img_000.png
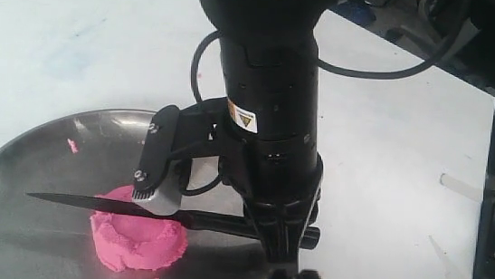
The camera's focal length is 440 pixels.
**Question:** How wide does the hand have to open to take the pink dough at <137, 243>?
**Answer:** 38 mm

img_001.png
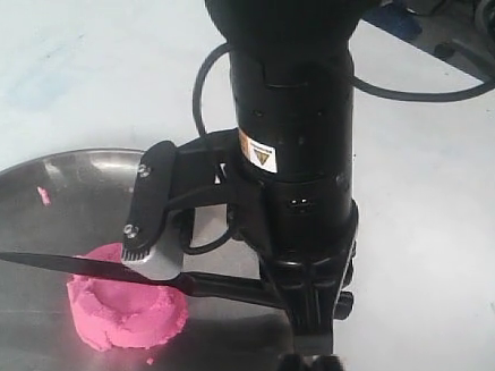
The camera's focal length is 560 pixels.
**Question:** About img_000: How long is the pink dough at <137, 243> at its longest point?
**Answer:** 70 mm

